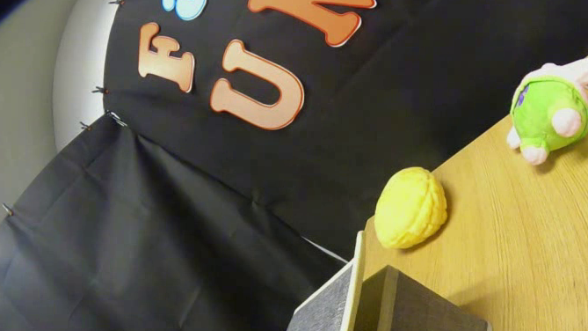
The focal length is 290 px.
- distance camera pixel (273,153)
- The camera is 0.976 m from pixel (273,153).
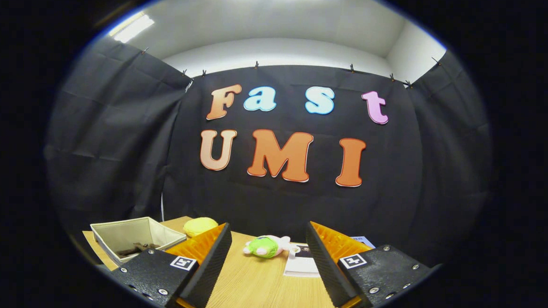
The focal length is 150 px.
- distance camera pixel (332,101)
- The camera is 0.882 m from pixel (332,101).
